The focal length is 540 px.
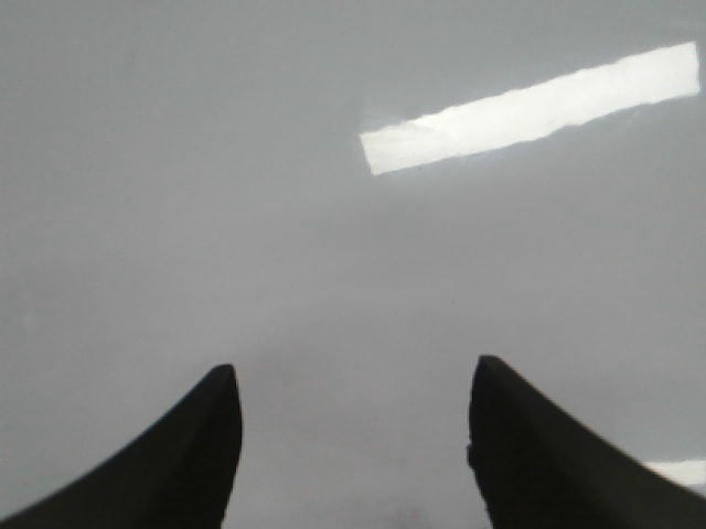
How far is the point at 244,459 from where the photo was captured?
0.245 m

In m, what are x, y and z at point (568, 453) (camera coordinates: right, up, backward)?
(0.030, -0.029, -0.077)

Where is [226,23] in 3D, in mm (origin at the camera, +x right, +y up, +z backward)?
(-69, 121, -288)

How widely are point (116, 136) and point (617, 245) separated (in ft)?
0.824

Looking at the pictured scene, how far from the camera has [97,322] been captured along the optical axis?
0.271 metres

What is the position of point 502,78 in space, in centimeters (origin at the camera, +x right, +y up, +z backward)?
(6.7, 8.0, -24.9)

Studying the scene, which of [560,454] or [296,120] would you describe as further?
[296,120]

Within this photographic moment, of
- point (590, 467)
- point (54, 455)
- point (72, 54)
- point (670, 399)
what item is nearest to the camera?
point (590, 467)

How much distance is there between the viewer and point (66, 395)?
26.7cm

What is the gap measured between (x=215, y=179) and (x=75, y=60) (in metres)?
0.117

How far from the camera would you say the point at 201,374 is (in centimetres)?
25.6

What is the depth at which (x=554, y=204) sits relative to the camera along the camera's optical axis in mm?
233

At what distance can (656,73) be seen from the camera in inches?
9.28

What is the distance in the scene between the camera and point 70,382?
10.56 inches

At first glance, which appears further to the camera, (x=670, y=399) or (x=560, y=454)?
(x=670, y=399)

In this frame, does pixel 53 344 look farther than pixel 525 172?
Yes

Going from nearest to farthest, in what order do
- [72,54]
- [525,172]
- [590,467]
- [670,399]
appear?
[590,467] → [670,399] → [525,172] → [72,54]

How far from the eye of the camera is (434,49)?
0.260 m

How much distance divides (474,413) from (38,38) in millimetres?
330

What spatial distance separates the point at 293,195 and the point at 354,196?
0.030 metres

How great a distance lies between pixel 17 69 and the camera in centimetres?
31.3

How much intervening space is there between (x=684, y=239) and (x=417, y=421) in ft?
0.432

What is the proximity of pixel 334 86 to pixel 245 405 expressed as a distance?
0.520 feet
